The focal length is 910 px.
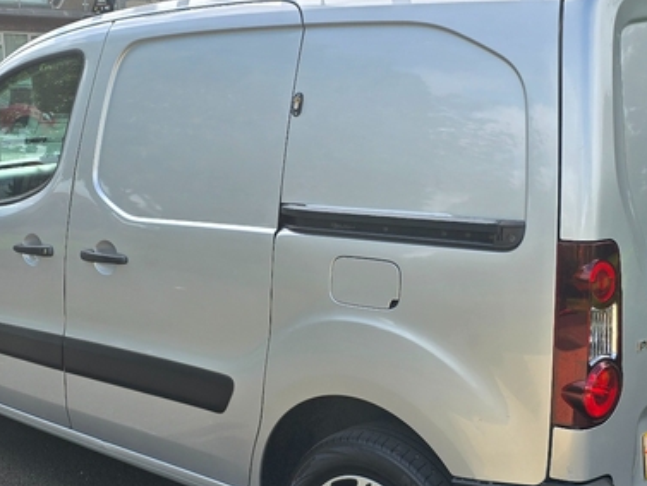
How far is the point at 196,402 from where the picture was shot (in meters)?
3.10

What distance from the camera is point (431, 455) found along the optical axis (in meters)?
2.57

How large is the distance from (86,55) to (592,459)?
237 cm

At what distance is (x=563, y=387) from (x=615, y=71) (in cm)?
81

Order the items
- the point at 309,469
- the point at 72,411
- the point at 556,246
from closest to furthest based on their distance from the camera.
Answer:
the point at 556,246 → the point at 309,469 → the point at 72,411

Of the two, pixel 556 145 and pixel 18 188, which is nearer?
pixel 556 145

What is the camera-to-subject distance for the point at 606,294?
91.1 inches

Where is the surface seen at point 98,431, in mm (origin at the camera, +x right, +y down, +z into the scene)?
(-875, 735, 3487)

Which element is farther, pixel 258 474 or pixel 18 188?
pixel 18 188

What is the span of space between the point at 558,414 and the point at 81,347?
1879mm

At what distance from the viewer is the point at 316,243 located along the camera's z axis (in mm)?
2724

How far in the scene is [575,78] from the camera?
7.60ft

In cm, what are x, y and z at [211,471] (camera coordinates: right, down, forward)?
(-39, 80, 314)

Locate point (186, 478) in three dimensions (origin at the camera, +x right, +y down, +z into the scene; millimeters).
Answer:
(-493, 845, 3229)

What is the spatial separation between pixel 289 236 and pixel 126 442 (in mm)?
1177

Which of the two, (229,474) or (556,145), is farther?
(229,474)

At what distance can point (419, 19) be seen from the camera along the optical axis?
259cm

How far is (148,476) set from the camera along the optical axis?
3993 millimetres

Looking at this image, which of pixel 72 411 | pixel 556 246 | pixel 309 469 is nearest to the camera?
pixel 556 246

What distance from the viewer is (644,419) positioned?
252 centimetres

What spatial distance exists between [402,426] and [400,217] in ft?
2.00

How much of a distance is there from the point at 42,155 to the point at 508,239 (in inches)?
82.9

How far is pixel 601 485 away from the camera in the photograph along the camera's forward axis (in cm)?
238
